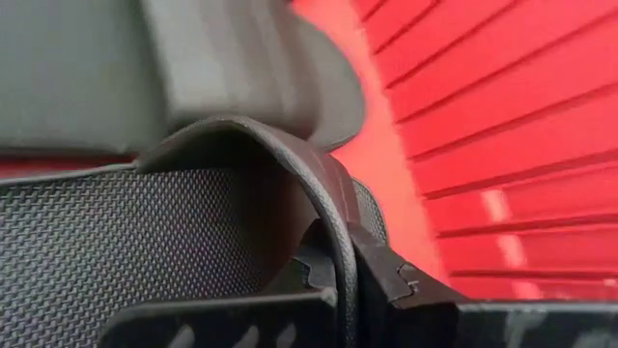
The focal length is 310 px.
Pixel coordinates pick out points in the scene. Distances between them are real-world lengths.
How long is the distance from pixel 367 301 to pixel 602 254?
0.589 feet

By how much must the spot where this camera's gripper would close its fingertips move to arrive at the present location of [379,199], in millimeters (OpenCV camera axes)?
(41, -2, 125)

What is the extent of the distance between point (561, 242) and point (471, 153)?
74mm

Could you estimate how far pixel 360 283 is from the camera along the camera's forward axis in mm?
77

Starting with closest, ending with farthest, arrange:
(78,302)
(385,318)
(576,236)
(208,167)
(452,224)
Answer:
(385,318), (78,302), (208,167), (576,236), (452,224)

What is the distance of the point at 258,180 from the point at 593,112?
17.6cm

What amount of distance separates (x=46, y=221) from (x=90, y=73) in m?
0.068

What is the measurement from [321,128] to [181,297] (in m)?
0.125

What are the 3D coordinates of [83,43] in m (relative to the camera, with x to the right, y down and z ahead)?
(-0.103, -0.060, 0.140)

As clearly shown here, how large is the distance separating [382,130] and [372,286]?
19.7cm

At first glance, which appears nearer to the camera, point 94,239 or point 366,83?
point 94,239

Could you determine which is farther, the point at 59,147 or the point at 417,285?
the point at 59,147

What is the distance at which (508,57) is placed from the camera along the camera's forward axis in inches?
7.31

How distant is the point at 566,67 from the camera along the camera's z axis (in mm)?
165

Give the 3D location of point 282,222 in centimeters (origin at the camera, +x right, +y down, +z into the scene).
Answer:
(-1.4, 2.2, 14.8)

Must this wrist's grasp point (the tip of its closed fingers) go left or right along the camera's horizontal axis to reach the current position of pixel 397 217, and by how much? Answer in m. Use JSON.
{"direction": "right", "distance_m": 0.056}

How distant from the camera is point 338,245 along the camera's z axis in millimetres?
79

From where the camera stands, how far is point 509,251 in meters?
0.210

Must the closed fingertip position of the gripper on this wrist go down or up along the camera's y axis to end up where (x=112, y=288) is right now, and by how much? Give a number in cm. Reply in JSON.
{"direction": "down", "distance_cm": 2.2}

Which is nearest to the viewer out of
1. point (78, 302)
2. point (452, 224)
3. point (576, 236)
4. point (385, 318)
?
point (385, 318)

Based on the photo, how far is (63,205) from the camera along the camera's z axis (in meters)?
0.113

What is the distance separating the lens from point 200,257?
0.132 meters

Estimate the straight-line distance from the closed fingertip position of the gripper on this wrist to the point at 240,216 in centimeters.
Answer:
5.5

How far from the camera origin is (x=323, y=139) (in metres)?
0.201

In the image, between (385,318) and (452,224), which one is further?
(452,224)

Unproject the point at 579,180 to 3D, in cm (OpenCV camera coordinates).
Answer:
(14.9, 0.2, 17.1)

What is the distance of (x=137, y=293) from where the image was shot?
119 mm
